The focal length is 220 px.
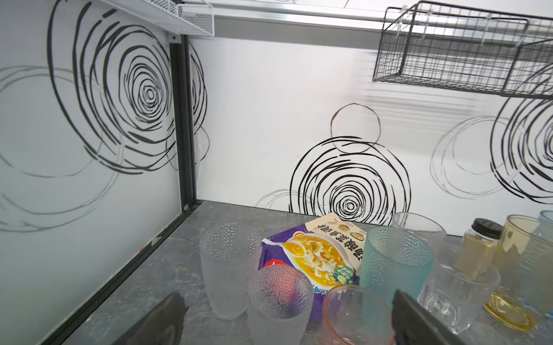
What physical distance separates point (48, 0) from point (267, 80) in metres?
0.36

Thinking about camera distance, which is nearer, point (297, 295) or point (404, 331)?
point (404, 331)

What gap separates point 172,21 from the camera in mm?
408

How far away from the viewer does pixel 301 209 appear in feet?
1.99

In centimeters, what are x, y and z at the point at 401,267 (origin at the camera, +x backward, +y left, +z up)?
(-24.6, -14.3, -10.1)

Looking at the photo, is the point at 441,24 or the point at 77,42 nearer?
the point at 77,42

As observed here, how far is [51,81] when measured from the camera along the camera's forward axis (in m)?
0.29

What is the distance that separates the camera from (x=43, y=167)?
0.970ft

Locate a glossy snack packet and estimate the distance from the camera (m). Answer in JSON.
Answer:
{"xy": [313, 254], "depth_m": 0.396}

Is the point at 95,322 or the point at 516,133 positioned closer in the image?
the point at 95,322

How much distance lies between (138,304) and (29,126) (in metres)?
0.24

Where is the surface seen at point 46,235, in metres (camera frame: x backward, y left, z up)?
(-0.306, 0.295, -0.077)

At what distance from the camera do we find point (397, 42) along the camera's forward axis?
43.4 centimetres

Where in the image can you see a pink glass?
(355, 327)

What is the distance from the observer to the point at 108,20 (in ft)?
1.19

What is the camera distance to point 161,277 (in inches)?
14.00

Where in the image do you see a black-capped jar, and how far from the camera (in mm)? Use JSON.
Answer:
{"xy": [483, 244], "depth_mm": 353}

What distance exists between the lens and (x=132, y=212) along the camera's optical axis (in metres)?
0.45

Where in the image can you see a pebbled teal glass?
(395,261)

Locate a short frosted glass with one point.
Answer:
[275, 316]

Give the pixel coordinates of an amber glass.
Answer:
(546, 265)

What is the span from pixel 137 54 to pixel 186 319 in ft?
1.39

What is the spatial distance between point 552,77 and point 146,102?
0.83m
